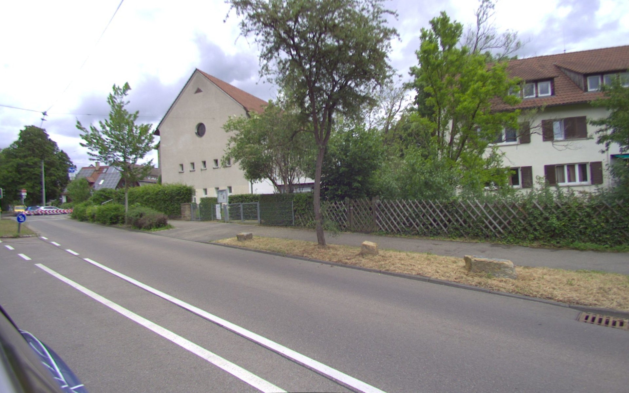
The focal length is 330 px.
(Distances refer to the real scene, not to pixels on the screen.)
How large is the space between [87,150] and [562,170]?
1180 inches

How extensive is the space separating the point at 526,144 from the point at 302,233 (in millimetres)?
17625

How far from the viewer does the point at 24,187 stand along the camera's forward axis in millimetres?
64576

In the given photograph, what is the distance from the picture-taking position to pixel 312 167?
49.3ft

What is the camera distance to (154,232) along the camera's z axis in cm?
1595

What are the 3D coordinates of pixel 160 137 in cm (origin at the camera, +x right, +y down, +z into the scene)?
(-1706, -642, 3733)

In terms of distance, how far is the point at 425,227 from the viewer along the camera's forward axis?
1033 centimetres

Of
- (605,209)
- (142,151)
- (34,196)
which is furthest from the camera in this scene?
(34,196)

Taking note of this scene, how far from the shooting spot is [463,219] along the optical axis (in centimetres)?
963

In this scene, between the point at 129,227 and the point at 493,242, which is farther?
the point at 129,227

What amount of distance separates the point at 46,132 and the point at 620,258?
291 ft

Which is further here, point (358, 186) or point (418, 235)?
point (358, 186)

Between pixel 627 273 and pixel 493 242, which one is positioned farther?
pixel 493 242

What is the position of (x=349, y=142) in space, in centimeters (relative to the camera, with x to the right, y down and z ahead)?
(151, -195, 1252)

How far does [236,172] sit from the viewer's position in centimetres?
3283

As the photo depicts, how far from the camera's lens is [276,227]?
15271 mm

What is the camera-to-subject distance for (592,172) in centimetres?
2068

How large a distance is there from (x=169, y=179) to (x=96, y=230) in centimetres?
1791

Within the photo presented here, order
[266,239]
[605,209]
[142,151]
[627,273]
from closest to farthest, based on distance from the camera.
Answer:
[627,273]
[605,209]
[266,239]
[142,151]

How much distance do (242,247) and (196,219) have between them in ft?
41.8

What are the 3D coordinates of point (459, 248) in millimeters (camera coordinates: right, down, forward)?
(3873, 1324, 8461)

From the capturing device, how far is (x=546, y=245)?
316 inches

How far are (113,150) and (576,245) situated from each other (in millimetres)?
20774
